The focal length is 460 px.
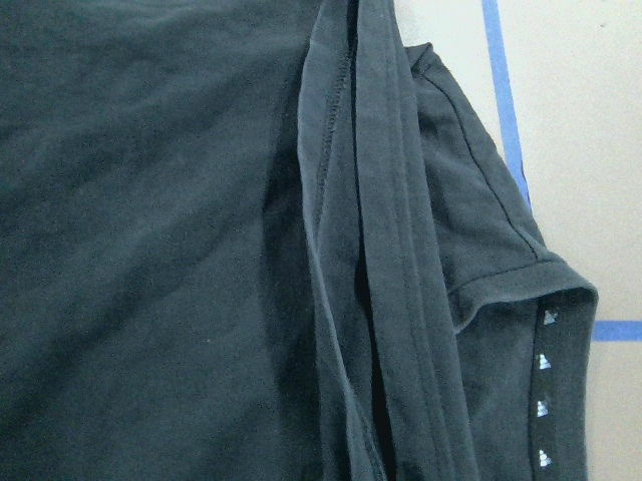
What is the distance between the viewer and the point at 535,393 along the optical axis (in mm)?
206

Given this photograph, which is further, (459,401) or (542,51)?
(542,51)

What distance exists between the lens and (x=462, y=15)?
27.1cm

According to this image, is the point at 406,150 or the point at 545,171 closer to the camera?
the point at 406,150

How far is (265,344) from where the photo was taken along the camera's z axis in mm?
190

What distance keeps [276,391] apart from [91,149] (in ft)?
0.425

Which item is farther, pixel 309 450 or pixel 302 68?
pixel 302 68

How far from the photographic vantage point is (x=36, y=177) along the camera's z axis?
7.67 inches

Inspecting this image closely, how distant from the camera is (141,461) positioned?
0.563 ft

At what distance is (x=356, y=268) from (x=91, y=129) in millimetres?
131

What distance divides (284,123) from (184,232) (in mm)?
70

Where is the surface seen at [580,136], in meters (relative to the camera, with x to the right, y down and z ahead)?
(0.143, -0.057, 0.257)

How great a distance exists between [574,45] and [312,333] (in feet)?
0.769

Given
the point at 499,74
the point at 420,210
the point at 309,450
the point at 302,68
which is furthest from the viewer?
the point at 499,74

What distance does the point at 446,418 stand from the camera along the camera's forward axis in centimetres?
18.7

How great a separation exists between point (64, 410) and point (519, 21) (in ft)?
1.006

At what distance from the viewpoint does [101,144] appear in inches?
7.97

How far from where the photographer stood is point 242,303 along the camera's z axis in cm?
19.3

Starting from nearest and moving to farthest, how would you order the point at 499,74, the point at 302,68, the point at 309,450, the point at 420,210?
the point at 309,450
the point at 420,210
the point at 302,68
the point at 499,74

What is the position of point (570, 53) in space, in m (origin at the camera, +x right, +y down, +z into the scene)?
(0.147, -0.110, 0.274)

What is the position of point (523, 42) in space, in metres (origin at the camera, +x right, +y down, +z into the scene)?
(0.118, -0.115, 0.271)

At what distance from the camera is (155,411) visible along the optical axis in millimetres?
177

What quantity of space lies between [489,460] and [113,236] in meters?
0.178
